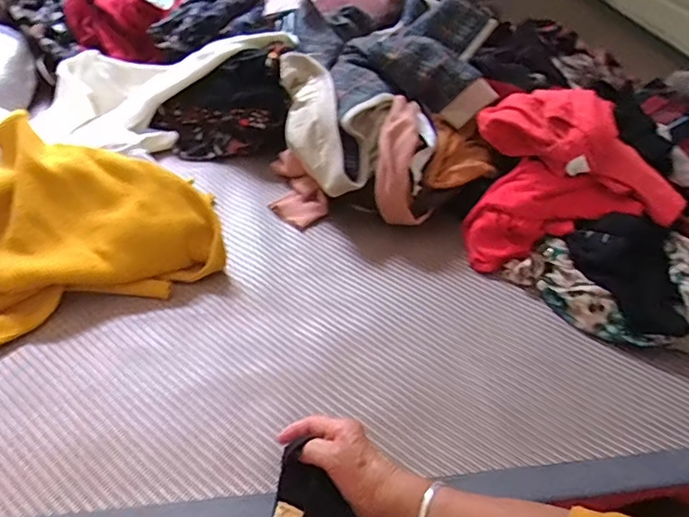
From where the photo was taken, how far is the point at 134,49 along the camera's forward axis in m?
0.98

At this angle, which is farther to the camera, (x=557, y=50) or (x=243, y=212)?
(x=557, y=50)

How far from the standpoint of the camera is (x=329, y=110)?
2.611 ft

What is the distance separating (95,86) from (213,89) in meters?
0.21

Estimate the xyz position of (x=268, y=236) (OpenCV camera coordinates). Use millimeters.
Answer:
(-117, -34, 818)

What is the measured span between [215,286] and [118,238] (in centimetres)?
14.3

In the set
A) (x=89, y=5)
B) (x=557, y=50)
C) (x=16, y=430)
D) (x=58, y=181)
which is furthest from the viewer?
(x=557, y=50)

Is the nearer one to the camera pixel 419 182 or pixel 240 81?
pixel 419 182

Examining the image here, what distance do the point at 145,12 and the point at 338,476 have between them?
954 millimetres

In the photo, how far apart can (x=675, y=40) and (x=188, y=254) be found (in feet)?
3.62

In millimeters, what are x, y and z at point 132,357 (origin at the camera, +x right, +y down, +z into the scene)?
(-257, 120, 637)

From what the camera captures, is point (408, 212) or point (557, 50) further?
point (557, 50)

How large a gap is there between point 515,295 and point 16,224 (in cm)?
67.4

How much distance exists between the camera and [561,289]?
2.465ft

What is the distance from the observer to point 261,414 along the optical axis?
1.975ft

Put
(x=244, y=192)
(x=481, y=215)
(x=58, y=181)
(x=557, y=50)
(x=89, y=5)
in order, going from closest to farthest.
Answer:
1. (x=58, y=181)
2. (x=481, y=215)
3. (x=244, y=192)
4. (x=89, y=5)
5. (x=557, y=50)

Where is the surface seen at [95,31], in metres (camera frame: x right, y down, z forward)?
(-0.464, -0.424, 0.973)

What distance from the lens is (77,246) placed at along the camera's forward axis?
0.67m

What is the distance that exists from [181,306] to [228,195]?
237 mm

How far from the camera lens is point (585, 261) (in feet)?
2.44

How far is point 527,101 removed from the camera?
78.3cm

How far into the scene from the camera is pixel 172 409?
1.946ft

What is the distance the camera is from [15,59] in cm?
96.1
